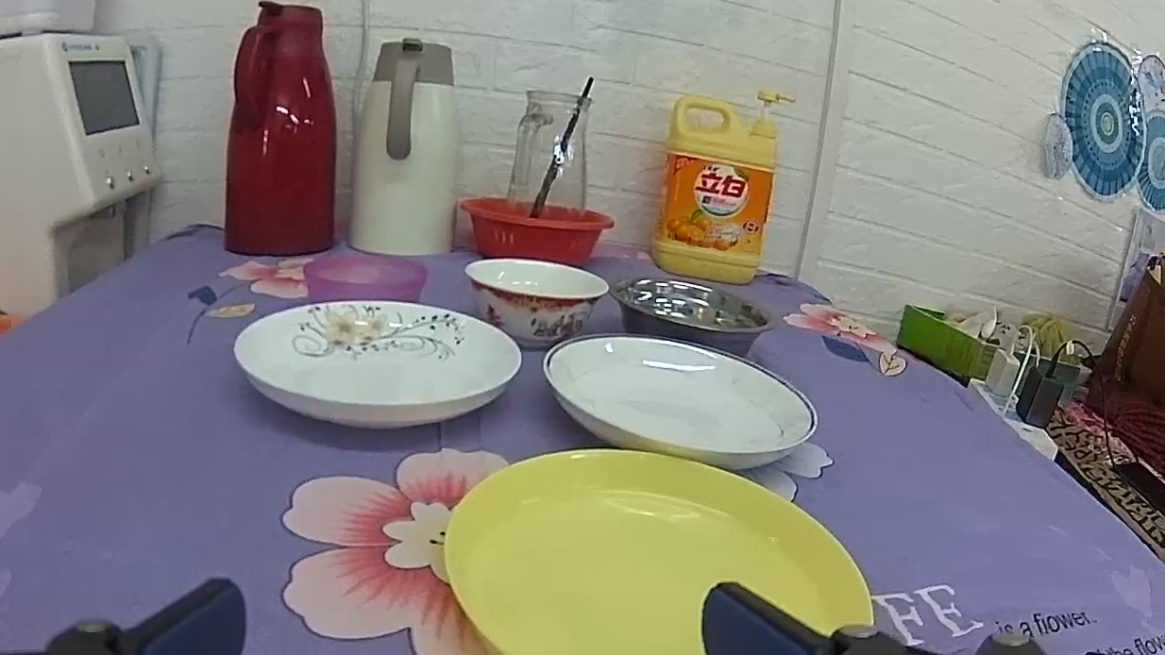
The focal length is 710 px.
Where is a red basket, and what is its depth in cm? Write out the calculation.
Pixel: (565, 233)
Endpoints: (473, 225), (599, 237)
Size in pixels = √((599 − 473)² + (237 − 225)²) = 127 px
Physical size ≈ 14.5 cm
Depth = focal length × physical size ÷ size in pixels = 710 × 14.5 ÷ 127 = 81.1 cm
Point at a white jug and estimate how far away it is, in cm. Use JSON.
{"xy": [409, 118], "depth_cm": 69.8}
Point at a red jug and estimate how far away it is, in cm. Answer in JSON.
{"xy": [282, 135], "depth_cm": 72.9}
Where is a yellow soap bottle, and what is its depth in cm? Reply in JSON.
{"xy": [718, 174], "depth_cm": 80.9}
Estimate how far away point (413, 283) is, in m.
0.537
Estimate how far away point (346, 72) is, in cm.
84.1
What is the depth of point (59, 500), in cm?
29.3
